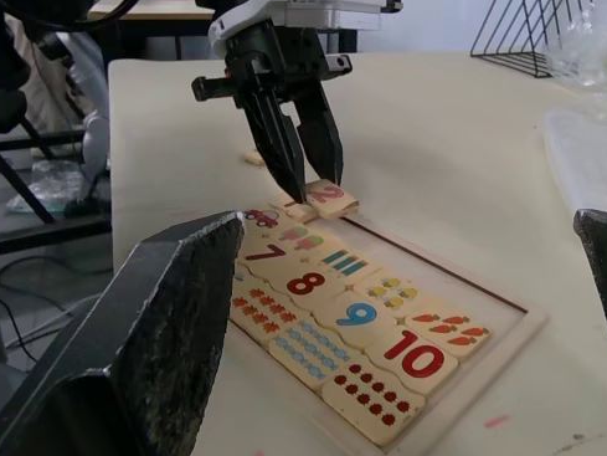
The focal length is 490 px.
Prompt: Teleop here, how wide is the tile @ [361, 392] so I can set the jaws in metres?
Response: 0.036

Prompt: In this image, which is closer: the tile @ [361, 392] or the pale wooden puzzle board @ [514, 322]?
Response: tile

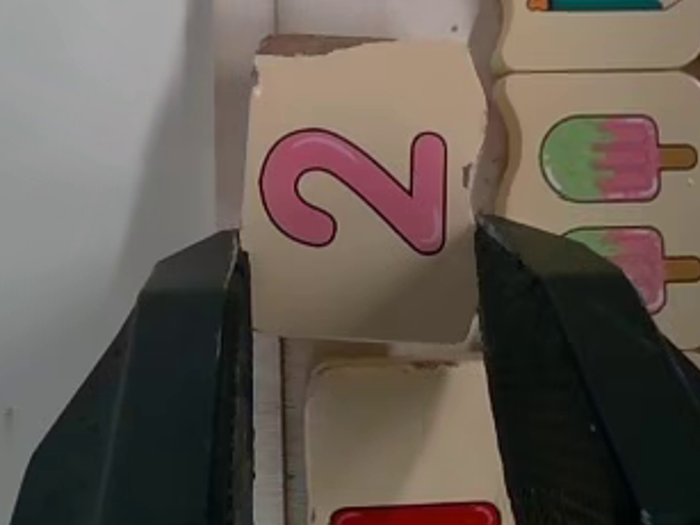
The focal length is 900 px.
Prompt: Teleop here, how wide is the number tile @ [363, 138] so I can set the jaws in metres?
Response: 0.024

